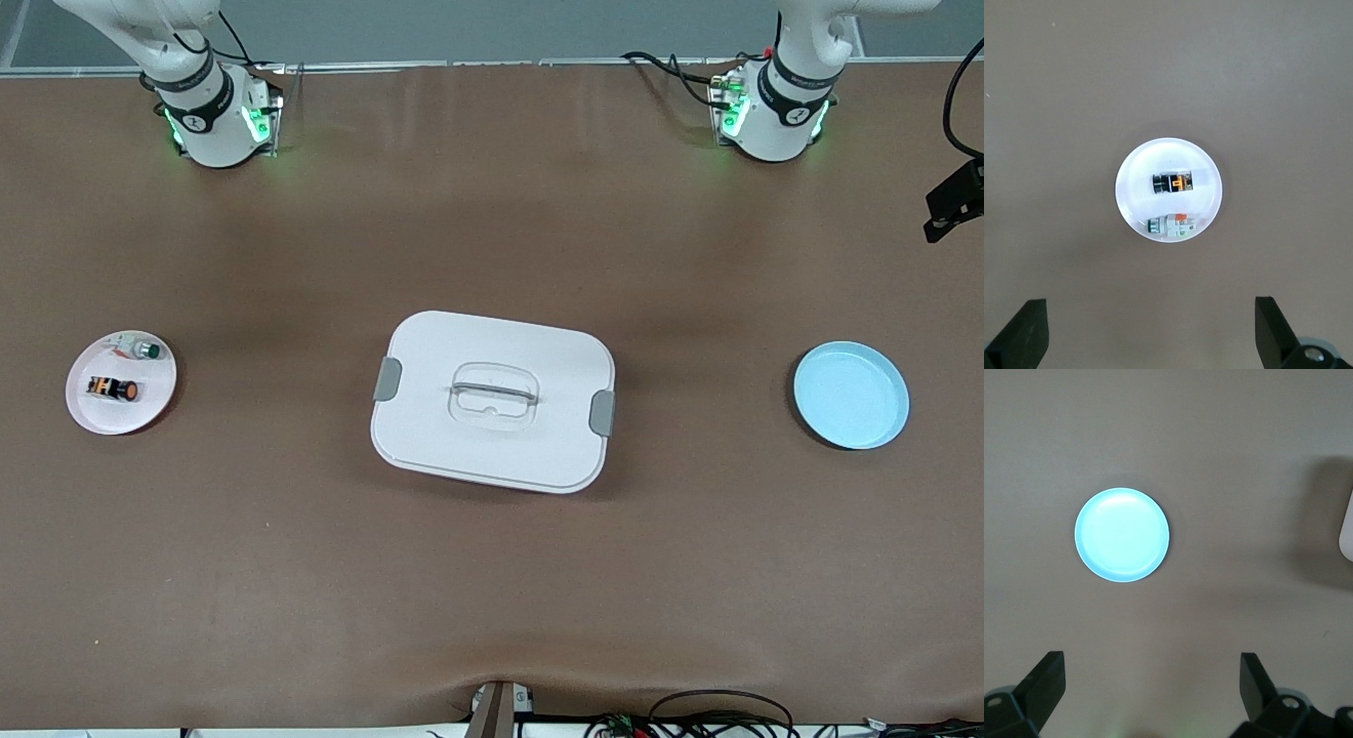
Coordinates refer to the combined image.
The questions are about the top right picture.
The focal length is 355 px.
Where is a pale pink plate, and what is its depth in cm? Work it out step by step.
Location: (1131, 194)
Opposite edges: (1115, 190), (1223, 190)
Apparent size = 1223 - 1115 = 108 px
Actual size ≈ 18.8 cm
Depth = focal length · actual size / apparent size = 355 · 18.8 / 108 = 61.8 cm
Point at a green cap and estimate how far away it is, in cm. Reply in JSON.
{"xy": [1172, 225], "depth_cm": 60.3}
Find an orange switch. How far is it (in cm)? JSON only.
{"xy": [1174, 182], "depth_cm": 59.1}
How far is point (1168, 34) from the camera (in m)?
0.587
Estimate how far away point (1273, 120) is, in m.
0.605
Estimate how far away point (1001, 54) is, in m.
0.599
